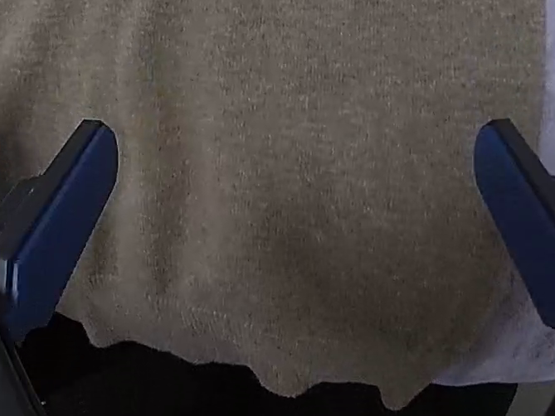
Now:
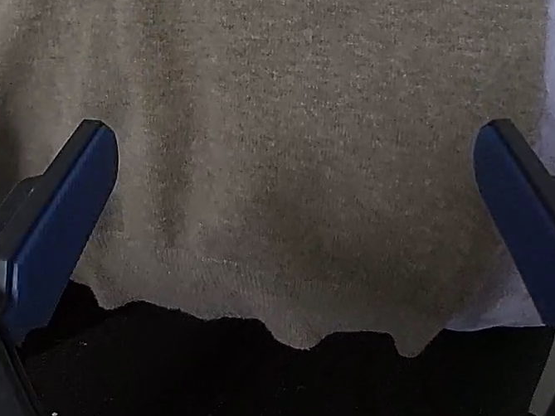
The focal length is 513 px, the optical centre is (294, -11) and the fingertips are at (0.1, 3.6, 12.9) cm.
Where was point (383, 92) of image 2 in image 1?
[377, 160]
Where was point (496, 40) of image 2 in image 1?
[492, 113]
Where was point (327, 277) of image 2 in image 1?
[314, 333]
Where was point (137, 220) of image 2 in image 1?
[130, 267]
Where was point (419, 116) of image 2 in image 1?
[411, 185]
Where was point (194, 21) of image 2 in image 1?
[192, 79]
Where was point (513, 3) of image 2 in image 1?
[511, 78]
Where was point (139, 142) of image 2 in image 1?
[134, 194]
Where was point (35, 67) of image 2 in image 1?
[35, 111]
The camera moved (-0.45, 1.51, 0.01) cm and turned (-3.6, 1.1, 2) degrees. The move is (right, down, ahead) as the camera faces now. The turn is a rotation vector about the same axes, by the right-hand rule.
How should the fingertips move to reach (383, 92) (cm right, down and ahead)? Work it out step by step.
In image 1: (377, 160)
Lens distortion: too large to triangulate
Estimated depth: about 21.6 cm
Right of the camera: about 3.9 cm
Down from the camera: about 4.4 cm
Offset = (right, down, depth) - fingertips = (3.9, 4.4, 21.6) - (0.1, 3.6, 12.9) = (3.8, 0.8, 8.7) cm
Would the fingertips close on that exact spot? no
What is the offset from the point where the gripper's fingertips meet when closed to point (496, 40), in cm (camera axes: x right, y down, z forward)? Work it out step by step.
In image 1: (492, 113)
Lens distortion: too large to triangulate
Estimated depth: about 20.4 cm
Right of the camera: about 8.6 cm
Down from the camera: about 2.1 cm
Offset = (right, down, depth) - fingertips = (8.6, 2.1, 20.4) - (0.1, 3.6, 12.9) = (8.5, -1.5, 7.5) cm
Would the fingertips close on that exact spot? no
